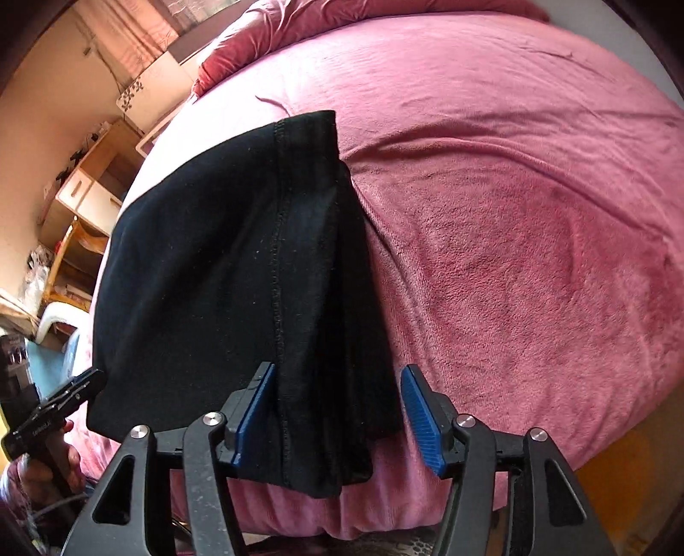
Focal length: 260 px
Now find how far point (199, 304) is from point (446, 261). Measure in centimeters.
About 15.9 cm.
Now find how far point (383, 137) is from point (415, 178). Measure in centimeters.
About 5.6 cm.
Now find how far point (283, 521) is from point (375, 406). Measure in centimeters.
About 11.1 cm.
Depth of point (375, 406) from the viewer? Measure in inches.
I'd say 4.9 in.
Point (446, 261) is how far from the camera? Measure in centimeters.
I'd say 14.5 cm.
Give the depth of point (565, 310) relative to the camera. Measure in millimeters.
Estimated at 109 mm.
